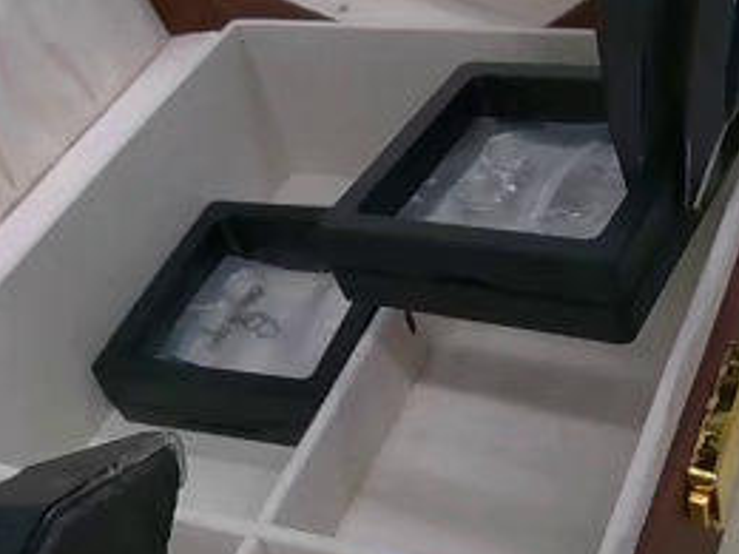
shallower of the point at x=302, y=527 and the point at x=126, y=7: the point at x=302, y=527
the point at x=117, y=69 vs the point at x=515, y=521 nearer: the point at x=515, y=521
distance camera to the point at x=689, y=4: 22.2 cm
